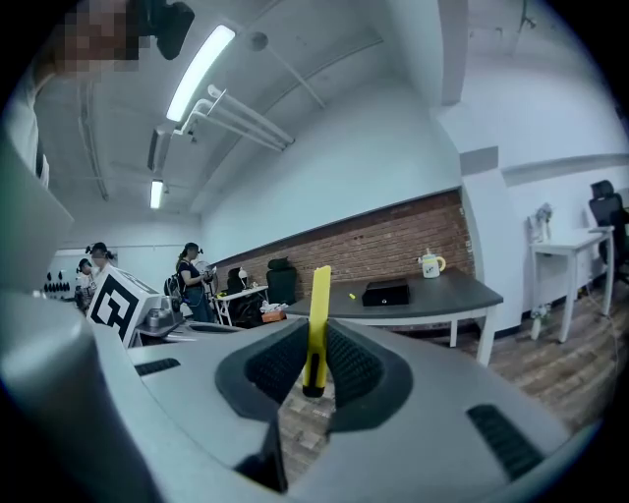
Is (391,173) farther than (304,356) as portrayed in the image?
Yes

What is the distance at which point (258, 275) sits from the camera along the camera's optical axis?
99.32 inches

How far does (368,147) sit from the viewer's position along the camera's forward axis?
1315 millimetres

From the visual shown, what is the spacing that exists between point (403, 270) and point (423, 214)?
0.568 metres

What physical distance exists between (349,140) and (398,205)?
895 millimetres

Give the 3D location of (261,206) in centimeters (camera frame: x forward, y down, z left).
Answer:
(222.3, -66.6, 83.9)

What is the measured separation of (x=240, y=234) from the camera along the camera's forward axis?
2611 millimetres

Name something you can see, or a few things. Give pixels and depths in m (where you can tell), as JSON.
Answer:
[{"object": "yellow utility knife", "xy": [317, 327], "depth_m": 0.108}, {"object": "black box", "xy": [384, 292]}]

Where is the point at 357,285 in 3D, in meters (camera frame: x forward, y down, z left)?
(1.248, 0.317, -0.366)

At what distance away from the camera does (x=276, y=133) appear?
1714 mm

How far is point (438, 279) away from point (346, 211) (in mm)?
1029

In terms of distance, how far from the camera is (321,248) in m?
1.813

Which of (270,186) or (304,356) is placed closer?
(304,356)

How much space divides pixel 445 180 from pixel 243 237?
9.601ft

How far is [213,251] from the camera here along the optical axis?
11.159 ft

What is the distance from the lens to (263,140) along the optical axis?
5.902 feet

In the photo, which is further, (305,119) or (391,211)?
(305,119)

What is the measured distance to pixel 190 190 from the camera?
9.334 ft
